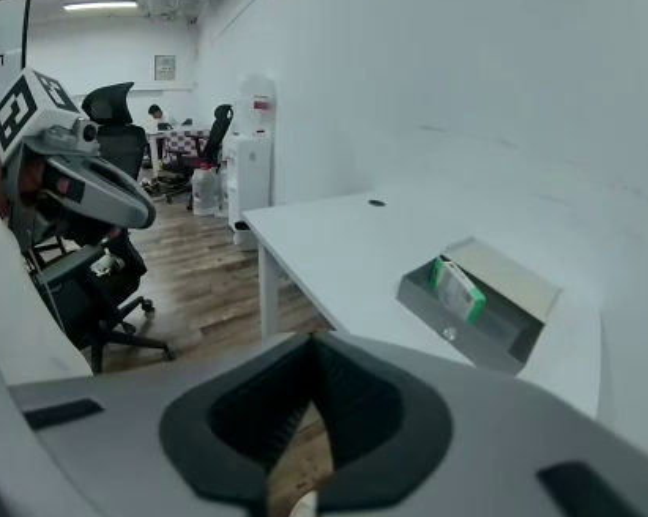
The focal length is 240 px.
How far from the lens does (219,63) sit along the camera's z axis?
2416 millimetres

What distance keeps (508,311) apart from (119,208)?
567 mm

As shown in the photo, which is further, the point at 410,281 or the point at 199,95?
the point at 199,95

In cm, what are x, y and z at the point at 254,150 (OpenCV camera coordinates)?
(-52.9, -81.0, 163.0)

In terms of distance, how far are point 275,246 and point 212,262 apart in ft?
4.299

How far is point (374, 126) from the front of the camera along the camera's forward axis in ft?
3.013

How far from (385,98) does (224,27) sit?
3.089m

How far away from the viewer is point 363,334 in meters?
0.372

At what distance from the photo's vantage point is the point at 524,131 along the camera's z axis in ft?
1.638

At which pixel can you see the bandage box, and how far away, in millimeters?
(458, 289), 393 millimeters

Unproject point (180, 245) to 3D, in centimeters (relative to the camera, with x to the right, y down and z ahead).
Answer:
(-118.0, -7.9, 177.7)

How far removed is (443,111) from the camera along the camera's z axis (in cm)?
66.8

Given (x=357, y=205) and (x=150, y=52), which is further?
(x=150, y=52)

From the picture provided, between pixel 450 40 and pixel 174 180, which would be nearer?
pixel 450 40

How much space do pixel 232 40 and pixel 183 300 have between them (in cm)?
287.9

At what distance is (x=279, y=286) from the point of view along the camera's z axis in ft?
5.093

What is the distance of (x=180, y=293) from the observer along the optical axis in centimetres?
135.6

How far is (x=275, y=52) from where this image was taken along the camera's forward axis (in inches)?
53.89
